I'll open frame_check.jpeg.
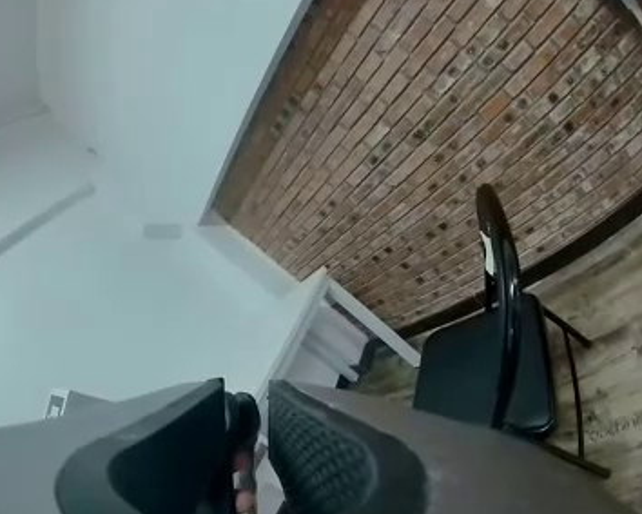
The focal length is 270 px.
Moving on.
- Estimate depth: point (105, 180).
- 131.5 centimeters
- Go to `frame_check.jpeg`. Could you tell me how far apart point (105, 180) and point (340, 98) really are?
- 145.0 centimeters
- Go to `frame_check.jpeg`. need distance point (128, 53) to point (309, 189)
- 110.1 centimeters
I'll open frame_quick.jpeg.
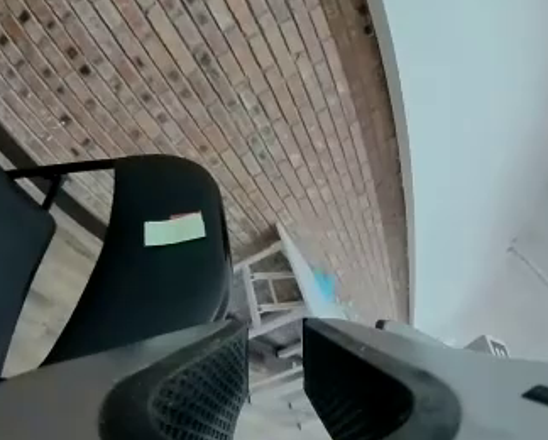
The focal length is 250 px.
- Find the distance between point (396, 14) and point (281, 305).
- 115.2 centimeters
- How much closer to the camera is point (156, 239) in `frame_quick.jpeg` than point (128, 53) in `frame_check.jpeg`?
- 56.8 centimeters
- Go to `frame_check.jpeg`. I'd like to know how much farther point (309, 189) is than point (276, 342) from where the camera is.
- 22.9 centimeters
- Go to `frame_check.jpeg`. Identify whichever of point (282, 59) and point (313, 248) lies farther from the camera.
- Point (313, 248)
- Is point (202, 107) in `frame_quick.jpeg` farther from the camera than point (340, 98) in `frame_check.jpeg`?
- No
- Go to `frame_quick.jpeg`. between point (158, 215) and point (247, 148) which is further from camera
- Point (247, 148)
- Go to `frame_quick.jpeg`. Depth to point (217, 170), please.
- 98.4 centimeters
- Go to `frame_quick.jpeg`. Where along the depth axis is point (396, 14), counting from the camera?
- 61.0 centimeters
